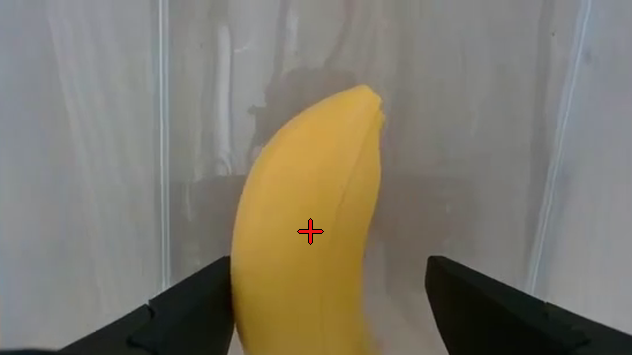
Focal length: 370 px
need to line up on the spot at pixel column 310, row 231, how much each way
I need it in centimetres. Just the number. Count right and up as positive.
[-0.8, +2.4]
